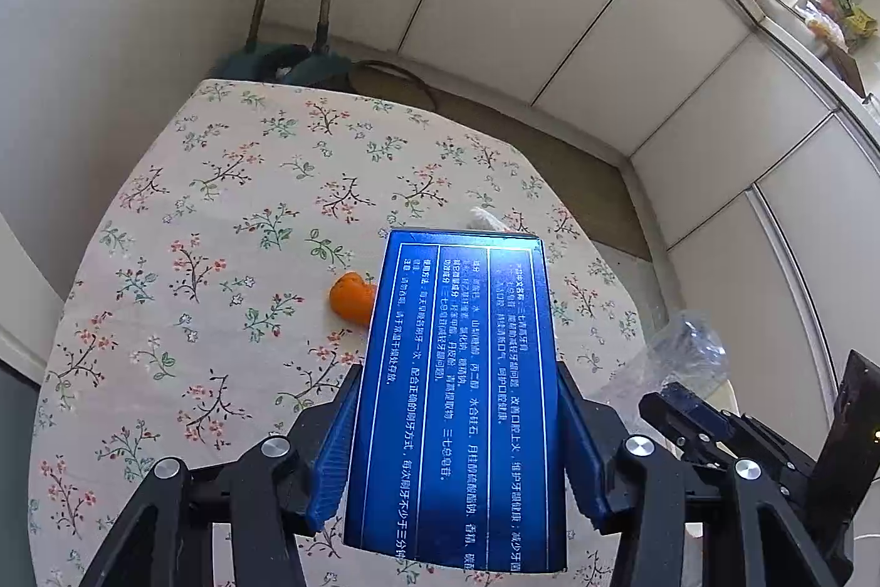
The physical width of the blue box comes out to 5.5cm.
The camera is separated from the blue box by 9.0cm.
